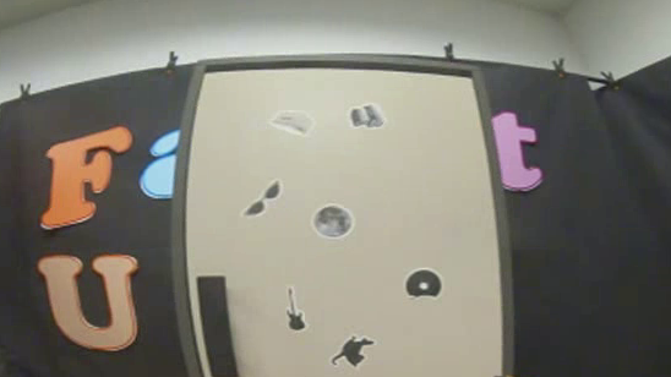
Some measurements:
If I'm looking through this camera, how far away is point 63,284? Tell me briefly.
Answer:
Point 63,284 appears at a camera distance of 87.1 cm.
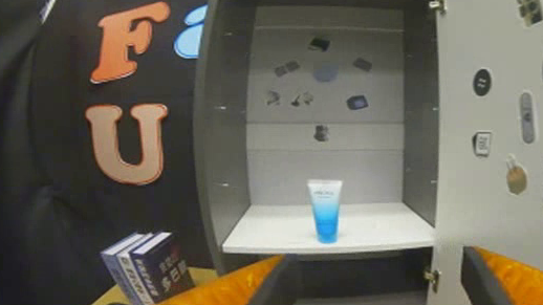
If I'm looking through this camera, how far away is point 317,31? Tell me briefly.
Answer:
Point 317,31 appears at a camera distance of 82.2 cm.
